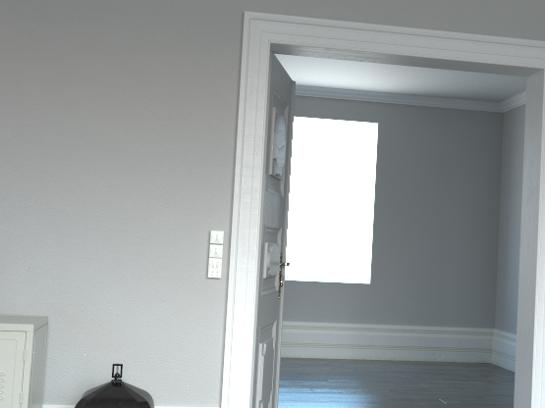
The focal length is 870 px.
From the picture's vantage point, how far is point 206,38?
4.12 metres

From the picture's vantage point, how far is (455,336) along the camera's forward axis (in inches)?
351

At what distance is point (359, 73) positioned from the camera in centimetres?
799

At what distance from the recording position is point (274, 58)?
14.3 ft

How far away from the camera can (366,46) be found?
4.18 meters

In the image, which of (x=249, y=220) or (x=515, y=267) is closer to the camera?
(x=249, y=220)

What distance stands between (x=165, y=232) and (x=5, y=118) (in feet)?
2.86

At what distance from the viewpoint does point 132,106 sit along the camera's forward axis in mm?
4070

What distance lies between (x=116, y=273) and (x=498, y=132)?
6028 millimetres

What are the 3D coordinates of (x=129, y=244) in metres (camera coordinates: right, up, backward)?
(-0.65, -0.19, -4.04)

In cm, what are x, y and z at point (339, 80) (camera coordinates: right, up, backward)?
(65, 120, -843)

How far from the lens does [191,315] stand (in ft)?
13.3

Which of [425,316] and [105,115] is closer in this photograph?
[105,115]

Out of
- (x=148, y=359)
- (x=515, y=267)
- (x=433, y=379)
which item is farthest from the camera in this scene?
(x=515, y=267)

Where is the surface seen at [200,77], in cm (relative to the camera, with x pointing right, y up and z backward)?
(-33, 59, -411)

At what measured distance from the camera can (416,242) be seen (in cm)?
895

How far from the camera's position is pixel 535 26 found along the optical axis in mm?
4290

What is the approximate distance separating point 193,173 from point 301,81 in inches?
185

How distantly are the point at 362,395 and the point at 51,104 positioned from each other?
11.9 ft

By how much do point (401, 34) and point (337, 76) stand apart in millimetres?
4073

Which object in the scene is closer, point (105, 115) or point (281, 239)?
point (105, 115)

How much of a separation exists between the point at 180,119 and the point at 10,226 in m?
0.89

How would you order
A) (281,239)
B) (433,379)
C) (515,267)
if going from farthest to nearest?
(515,267), (433,379), (281,239)
